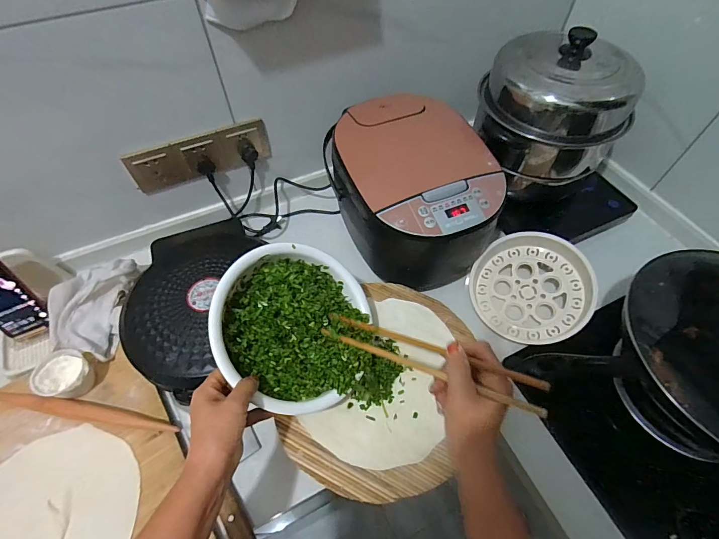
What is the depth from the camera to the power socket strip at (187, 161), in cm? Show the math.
Opposite edges: (131, 176), (268, 138)
Physical size across the view ~ 27.4 cm
Size in pixels = sqrt((268 - 131)**2 + (176 - 138)**2) = 142 px
Focal length ~ 370 px
Depth = focal length * physical size / size in pixels = 370 * 27.4 / 142 = 71.4 cm
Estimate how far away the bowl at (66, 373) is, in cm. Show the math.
Opposite edges: (29, 375), (96, 375)
Physical size across the view ~ 10.7 cm
Size in pixels = 96 - 29 = 67 px
Depth = focal length * physical size / size in pixels = 370 * 10.7 / 67 = 59.1 cm
